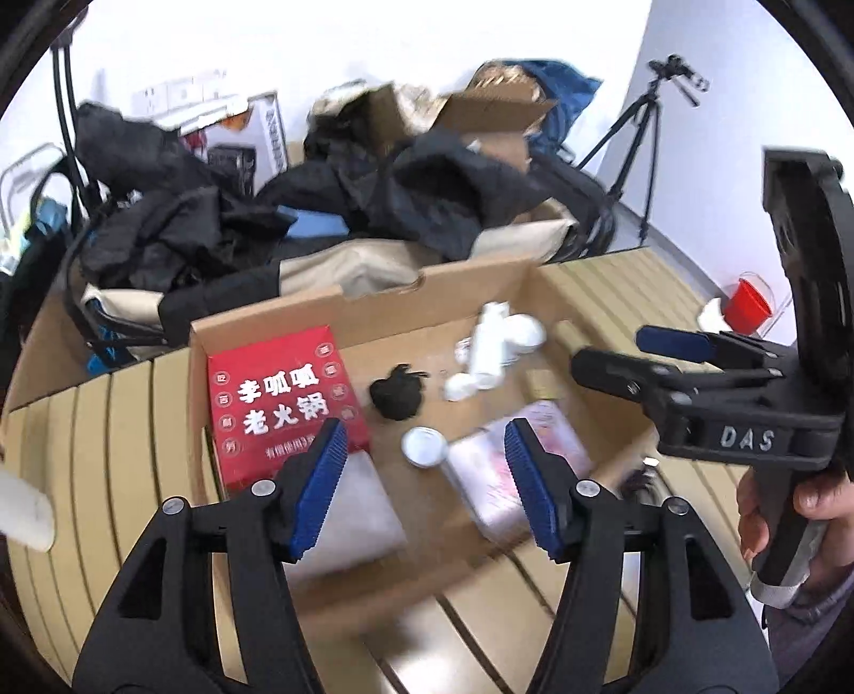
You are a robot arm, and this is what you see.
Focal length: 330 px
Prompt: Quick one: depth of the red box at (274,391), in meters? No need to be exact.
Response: Somewhere near 0.21 meters.

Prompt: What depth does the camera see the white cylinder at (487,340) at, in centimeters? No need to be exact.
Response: The depth is 28 centimeters.

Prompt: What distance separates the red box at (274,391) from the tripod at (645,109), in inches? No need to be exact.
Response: Around 47 inches, point to point.

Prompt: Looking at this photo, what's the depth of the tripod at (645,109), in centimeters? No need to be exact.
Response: The camera is 67 centimeters from the tripod at (645,109).

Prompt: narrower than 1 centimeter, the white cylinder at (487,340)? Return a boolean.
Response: false

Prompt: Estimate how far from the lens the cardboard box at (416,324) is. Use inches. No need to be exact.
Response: The camera is 12 inches from the cardboard box at (416,324).

